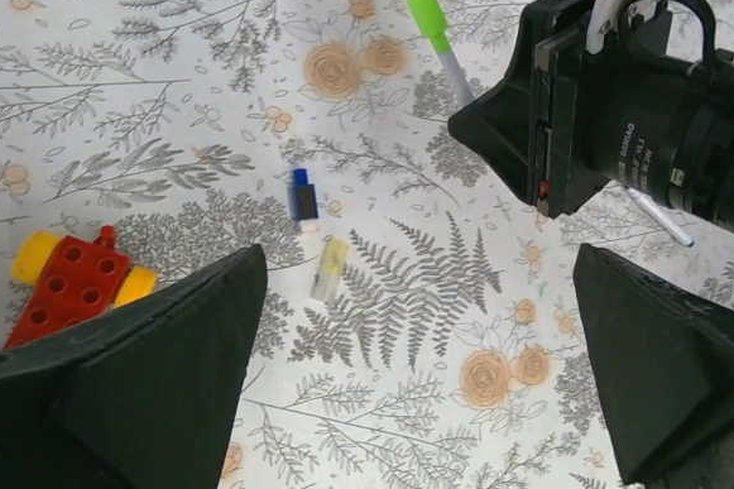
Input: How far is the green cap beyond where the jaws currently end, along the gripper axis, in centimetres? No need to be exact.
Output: 18 centimeters
